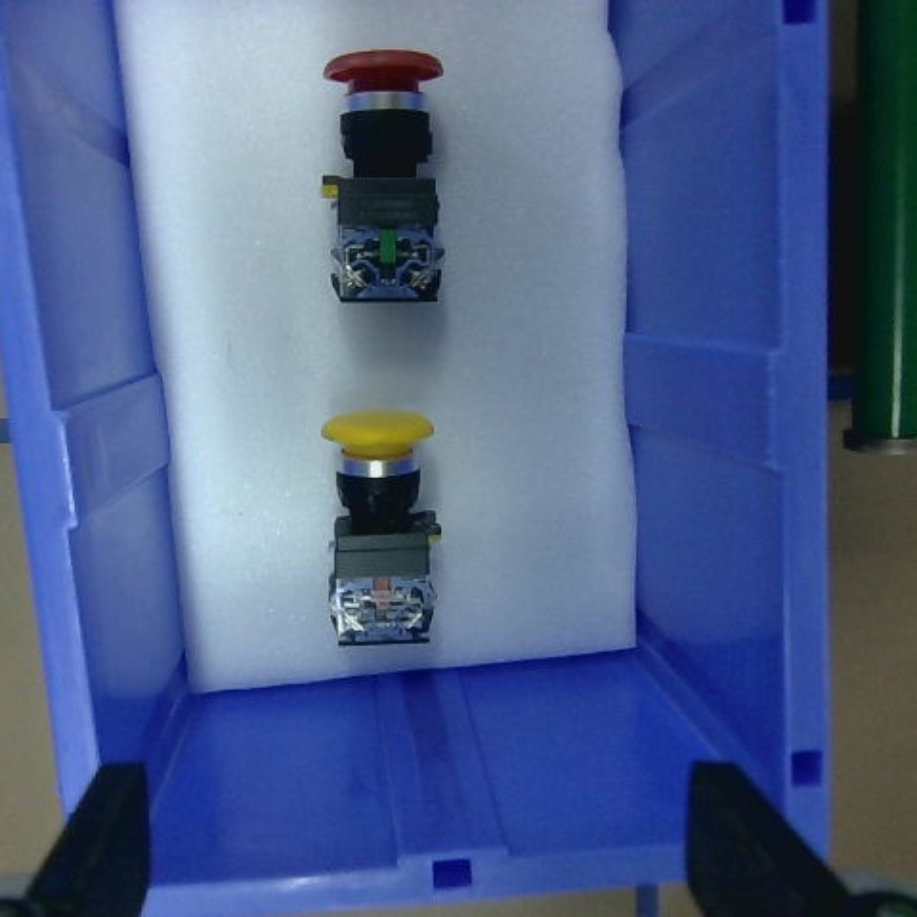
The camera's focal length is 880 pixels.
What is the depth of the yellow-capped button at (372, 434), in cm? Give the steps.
True size ≈ 3.6 cm
Opposite edges: (323, 434), (430, 434)
Apparent size = 430 − 323 = 107 px
Distance = focal length × true size / apparent size = 880 × 3.6 / 107 = 29.6 cm
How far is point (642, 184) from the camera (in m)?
0.292
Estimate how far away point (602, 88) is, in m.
0.300
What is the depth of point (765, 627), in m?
0.236
